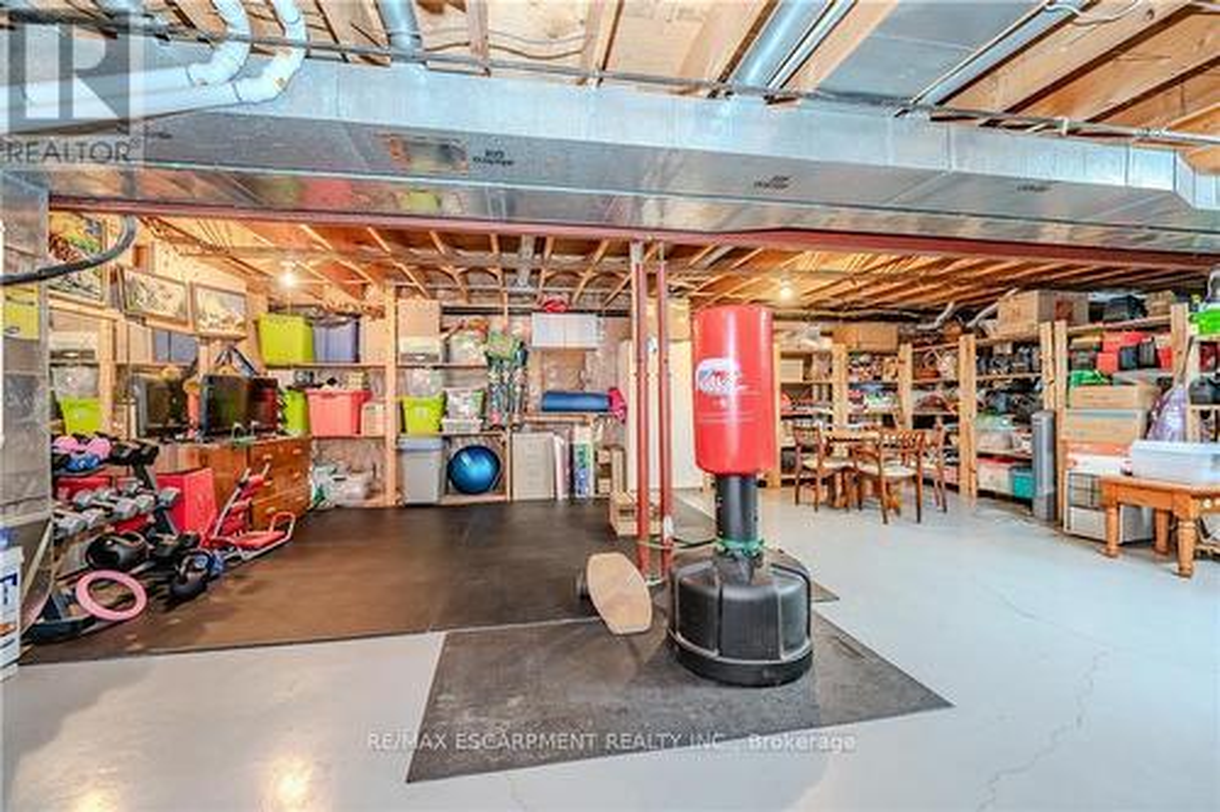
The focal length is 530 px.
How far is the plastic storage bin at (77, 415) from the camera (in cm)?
376.2
